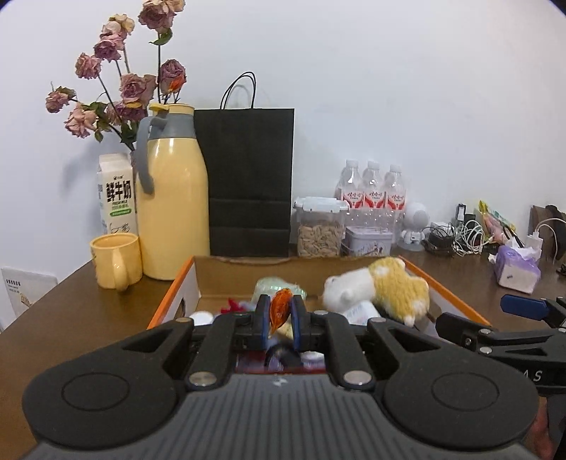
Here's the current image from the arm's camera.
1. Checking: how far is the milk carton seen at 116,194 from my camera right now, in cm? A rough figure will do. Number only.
47
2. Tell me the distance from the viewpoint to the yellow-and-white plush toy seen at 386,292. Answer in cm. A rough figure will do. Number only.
29
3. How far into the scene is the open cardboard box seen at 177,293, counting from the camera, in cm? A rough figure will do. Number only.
27
